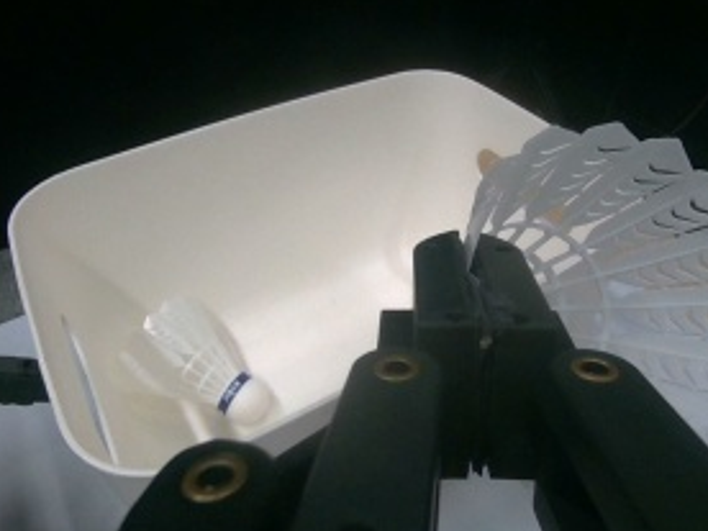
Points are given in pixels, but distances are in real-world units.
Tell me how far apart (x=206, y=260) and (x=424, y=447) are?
310 millimetres

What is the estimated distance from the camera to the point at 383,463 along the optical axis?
5.9 cm

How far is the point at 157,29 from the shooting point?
108.1cm

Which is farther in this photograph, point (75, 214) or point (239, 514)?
point (75, 214)

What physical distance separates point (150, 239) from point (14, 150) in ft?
3.199

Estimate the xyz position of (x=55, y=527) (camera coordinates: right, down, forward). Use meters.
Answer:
(-0.155, 0.137, 0.310)

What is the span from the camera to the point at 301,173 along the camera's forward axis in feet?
1.158

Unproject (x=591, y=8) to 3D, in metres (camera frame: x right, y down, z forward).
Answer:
(0.567, -0.614, 1.265)

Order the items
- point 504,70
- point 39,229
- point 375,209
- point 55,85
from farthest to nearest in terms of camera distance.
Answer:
1. point 504,70
2. point 55,85
3. point 375,209
4. point 39,229

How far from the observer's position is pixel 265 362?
37.7 centimetres

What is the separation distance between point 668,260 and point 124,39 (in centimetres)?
113.3

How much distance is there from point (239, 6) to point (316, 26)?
0.565ft

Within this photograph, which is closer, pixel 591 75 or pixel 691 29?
pixel 691 29

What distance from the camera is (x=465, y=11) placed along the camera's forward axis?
4.410 ft

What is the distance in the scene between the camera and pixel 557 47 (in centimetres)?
136.8

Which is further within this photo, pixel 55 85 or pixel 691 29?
pixel 691 29

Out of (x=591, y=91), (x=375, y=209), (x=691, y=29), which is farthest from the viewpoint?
(x=591, y=91)

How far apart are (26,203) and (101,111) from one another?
38.37 inches

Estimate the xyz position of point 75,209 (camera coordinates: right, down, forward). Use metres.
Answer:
(-0.137, -0.028, 0.290)

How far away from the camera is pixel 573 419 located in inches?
2.54

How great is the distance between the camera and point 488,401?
0.269 feet

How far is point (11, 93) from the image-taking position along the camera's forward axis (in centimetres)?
105.1

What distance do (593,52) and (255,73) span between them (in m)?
0.822
